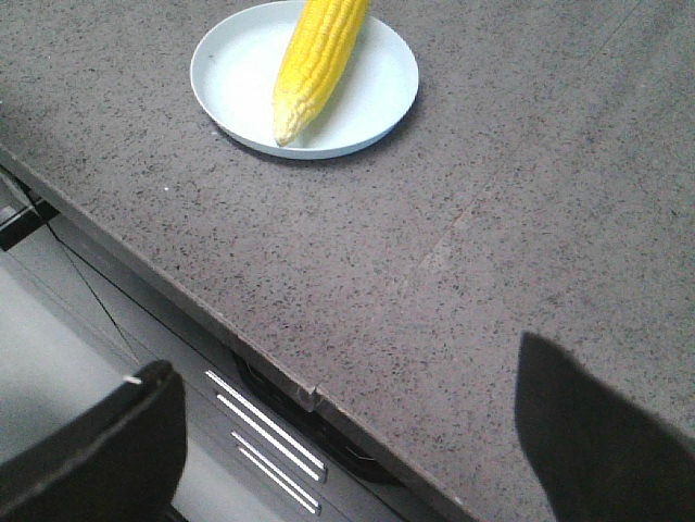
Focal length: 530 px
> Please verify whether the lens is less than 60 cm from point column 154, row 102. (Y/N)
Y
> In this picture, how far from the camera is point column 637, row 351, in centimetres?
Approximately 33.7 cm
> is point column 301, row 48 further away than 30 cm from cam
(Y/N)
Y
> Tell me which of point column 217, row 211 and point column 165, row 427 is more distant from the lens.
Point column 217, row 211
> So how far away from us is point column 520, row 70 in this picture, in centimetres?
Approximately 48.6 cm
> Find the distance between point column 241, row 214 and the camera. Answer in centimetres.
Approximately 37.7 cm
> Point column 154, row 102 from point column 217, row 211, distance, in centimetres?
Approximately 12.4 cm
